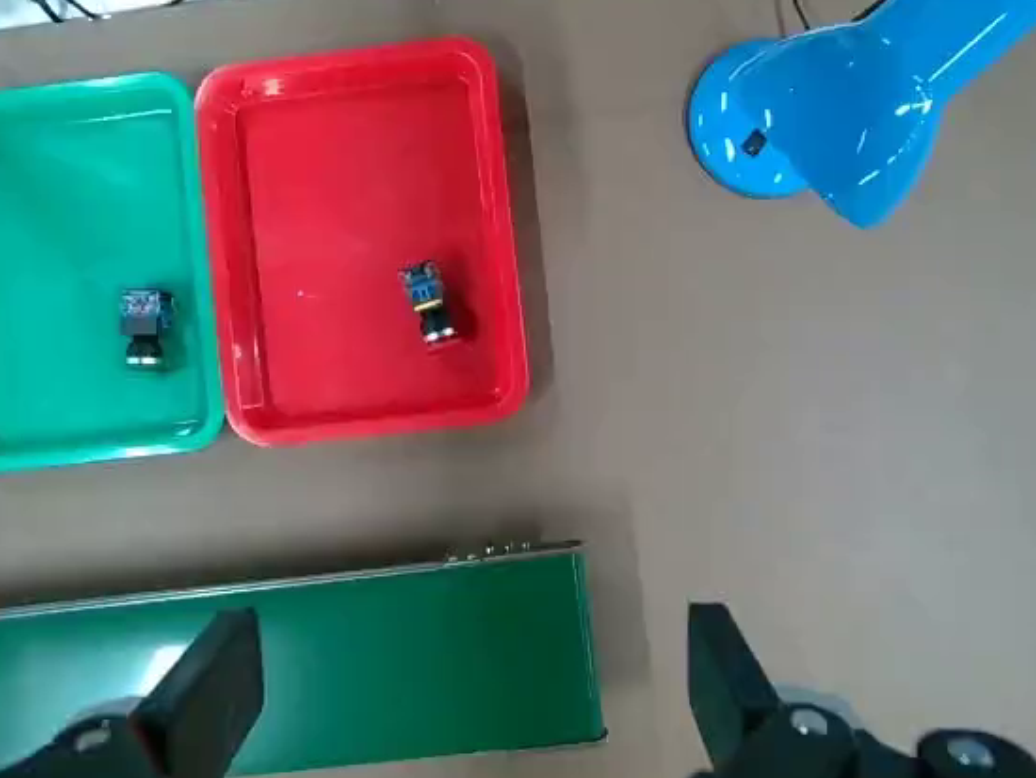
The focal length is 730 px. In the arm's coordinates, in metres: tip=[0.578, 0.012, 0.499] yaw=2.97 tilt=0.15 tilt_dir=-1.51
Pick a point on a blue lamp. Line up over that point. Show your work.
Blue lamp: pixel (829, 110)
Going straight down, the gripper lands at: (532, 429)
Gap right in the image ≈ 0.148 m
Gap up in the image ≈ 0.174 m
Image right, in the arm's axes = (cos(yaw), sin(yaw)) = (cos(2.97), sin(2.97)) = (-0.985, 0.171)
Image up, in the arm's axes = (-sin(yaw), cos(yaw)) = (-0.171, -0.985)
Move = gap right · image right + gap up · image up = 0.148 · (-0.985, 0.171) + 0.174 · (-0.171, -0.985) = (-0.176, -0.146) m
Target = tip + move = (0.578, 0.012) + (-0.176, -0.146) = (0.402, -0.134) m
Distance to move = √((-0.176)² + (-0.146)²) = 0.229 m
Already lined up (within 0.02 m)? 0.229 ≥ 0.02, so no
